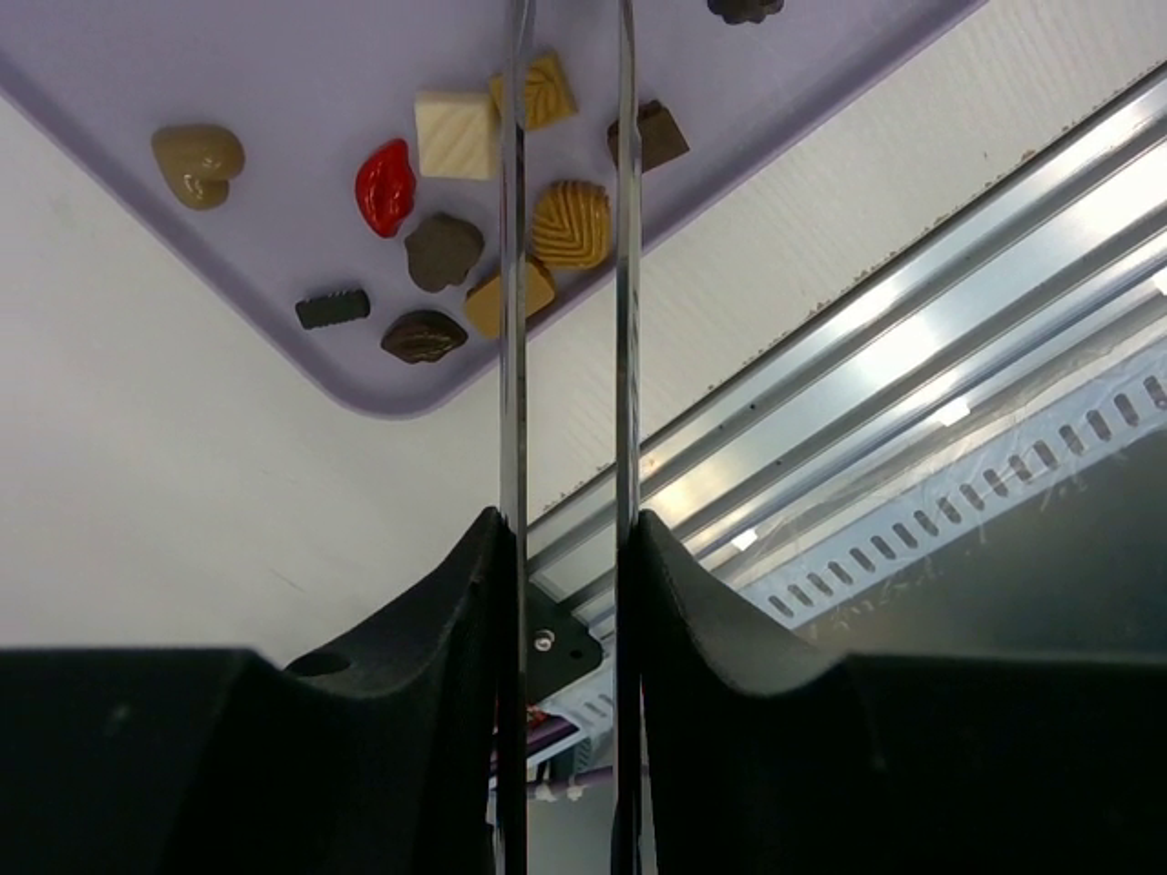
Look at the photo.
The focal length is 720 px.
Measured horizontally, which side edge of the photo is a shorter distance from the lilac tray at [314, 81]: right or left? Answer in JSON. -> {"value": "left"}
Does a rightward nudge carry the lilac tray at [314, 81] toward the centre or away from the centre of the image? Answer in JSON. -> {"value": "toward the centre"}
